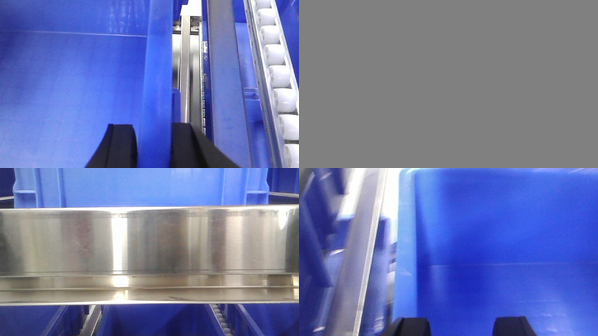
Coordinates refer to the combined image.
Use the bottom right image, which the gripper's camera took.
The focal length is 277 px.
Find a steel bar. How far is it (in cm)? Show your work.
Pixel: (358, 273)
Opposite edges: (345, 252), (372, 257)
Apparent size = sqrt((372 - 345)^2 + (257 - 252)^2) = 27 px
True size: about 4.1 cm
Depth = focal length * true size / apparent size = 277 * 4.1 / 27 = 42.1 cm
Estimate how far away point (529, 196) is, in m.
0.36
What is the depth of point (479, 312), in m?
0.39
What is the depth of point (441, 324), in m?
0.38
